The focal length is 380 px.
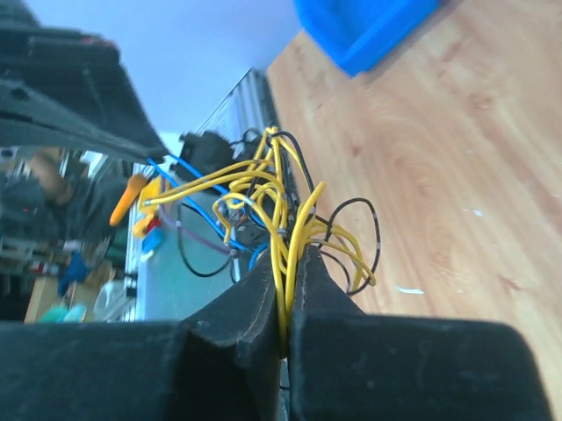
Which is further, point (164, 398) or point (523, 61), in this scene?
point (523, 61)

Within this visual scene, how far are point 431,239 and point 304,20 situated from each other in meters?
0.333

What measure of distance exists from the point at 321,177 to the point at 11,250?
4986 mm

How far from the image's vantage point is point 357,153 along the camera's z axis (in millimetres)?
510

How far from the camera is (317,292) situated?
0.092m

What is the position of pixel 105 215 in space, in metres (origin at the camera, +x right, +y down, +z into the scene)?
(-0.791, 0.022, 1.756)

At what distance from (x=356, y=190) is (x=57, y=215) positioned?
5.203 ft

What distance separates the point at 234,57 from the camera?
80.4 cm

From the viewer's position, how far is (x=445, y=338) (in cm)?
3.2

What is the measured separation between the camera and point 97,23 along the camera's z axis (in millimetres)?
707

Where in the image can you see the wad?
[274,197]

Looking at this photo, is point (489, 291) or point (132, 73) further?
point (132, 73)

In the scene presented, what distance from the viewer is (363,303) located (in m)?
0.433

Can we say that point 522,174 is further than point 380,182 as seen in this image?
No

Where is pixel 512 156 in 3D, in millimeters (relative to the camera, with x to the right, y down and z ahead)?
(225, -52, 350)

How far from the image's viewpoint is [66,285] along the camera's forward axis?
3433 millimetres

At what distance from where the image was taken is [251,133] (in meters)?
0.739

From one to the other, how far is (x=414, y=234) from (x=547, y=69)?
0.207 m
